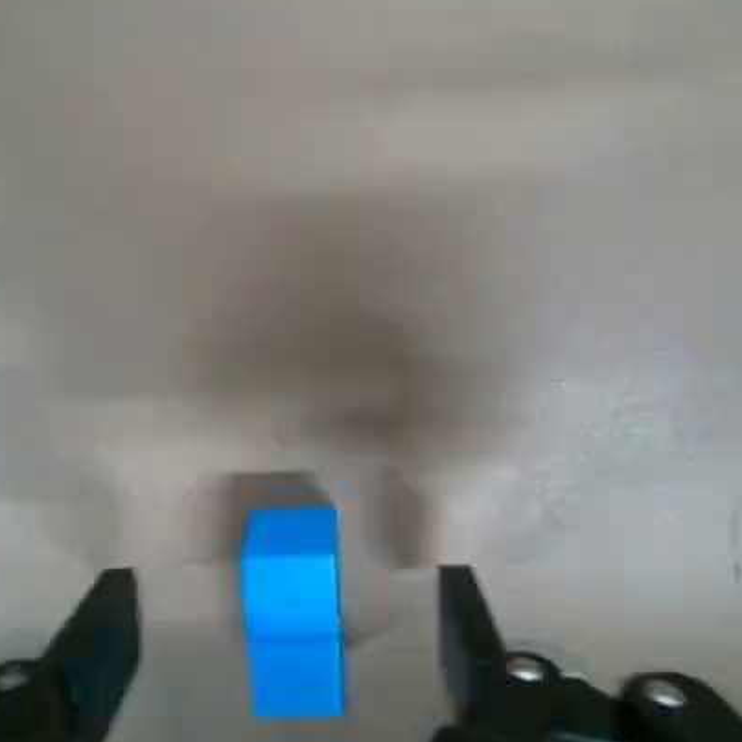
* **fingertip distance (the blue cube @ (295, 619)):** 2 cm.
